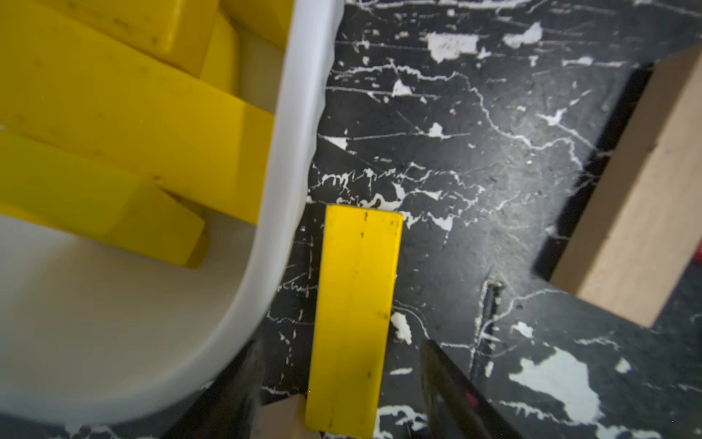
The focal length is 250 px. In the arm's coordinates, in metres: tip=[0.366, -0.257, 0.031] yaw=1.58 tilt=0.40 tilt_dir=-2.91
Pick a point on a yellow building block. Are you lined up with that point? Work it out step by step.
Yellow building block: at (357, 311)
Spot straight below the gripper: (344, 347)
Gap right in the image ≈ 0.005 m
Gap up in the image ≈ 0.015 m
Image right, in the arm's axes = (cos(yaw), sin(yaw)) = (cos(1.58), sin(1.58)) = (-0.009, 1.000)
Image up, in the arm's axes = (-sin(yaw), cos(yaw)) = (-1.000, -0.009)
Move = gap right * image right + gap up * image up = 0.005 * (-0.009, 1.000) + 0.015 * (-1.000, -0.009) = (-0.015, 0.005) m
Goal = tip + move = (0.366, -0.257) + (-0.015, 0.005) = (0.351, -0.252) m
Length of the move = sqrt((-0.015)^2 + 0.005^2) = 0.016 m
Lined up (within 0.02 m)? 0.016 < 0.02, so yes
